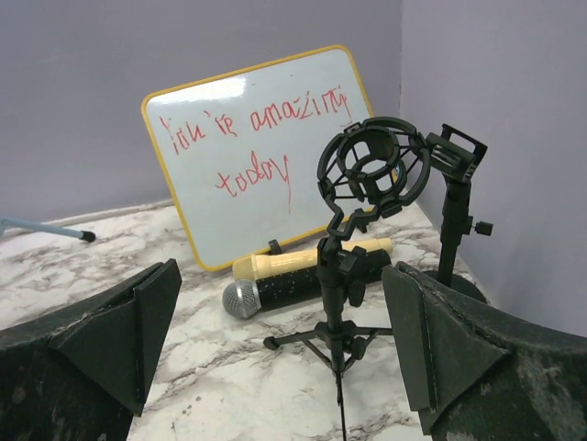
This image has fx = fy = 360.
the black studio microphone at (245,298) left or right of hand - left
the black studio microphone at (245,298) forward separation from the jaw tips along the gripper's pointing direction - 14.2 cm
